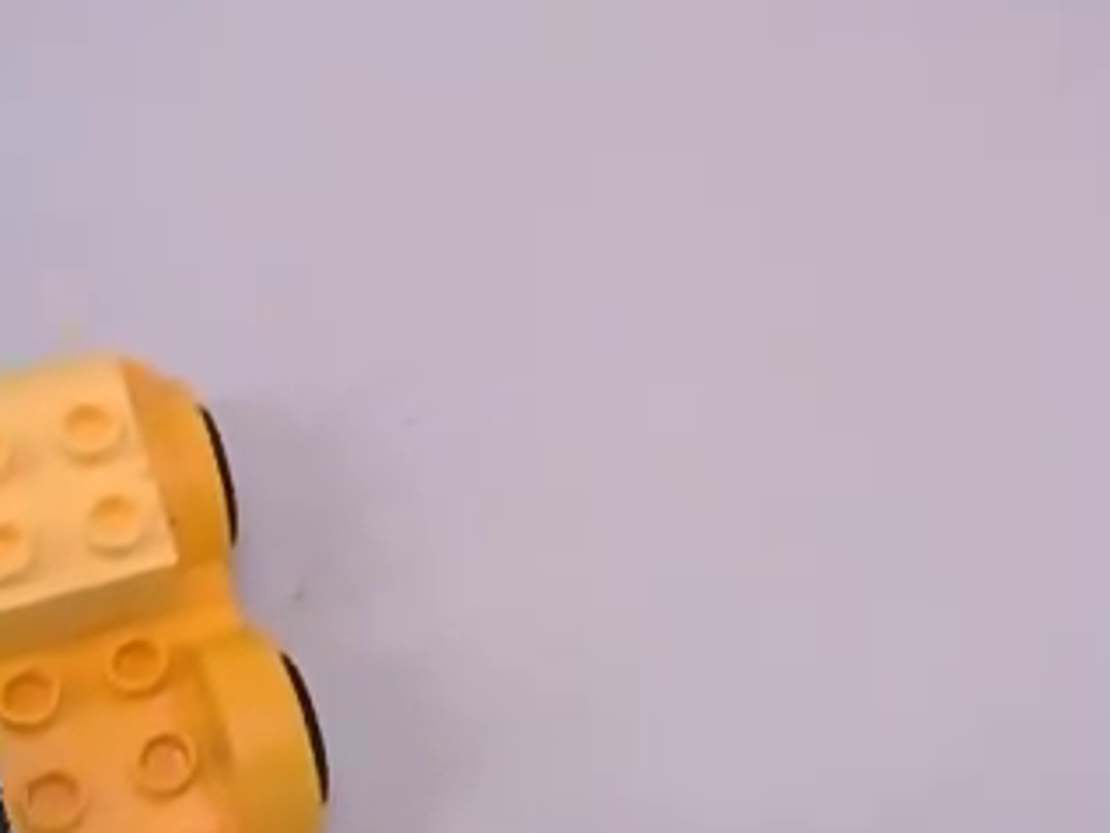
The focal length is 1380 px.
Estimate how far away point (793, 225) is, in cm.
34.4
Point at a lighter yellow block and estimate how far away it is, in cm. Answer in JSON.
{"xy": [47, 498], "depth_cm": 20.4}
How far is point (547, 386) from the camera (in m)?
0.293
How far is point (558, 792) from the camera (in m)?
0.245
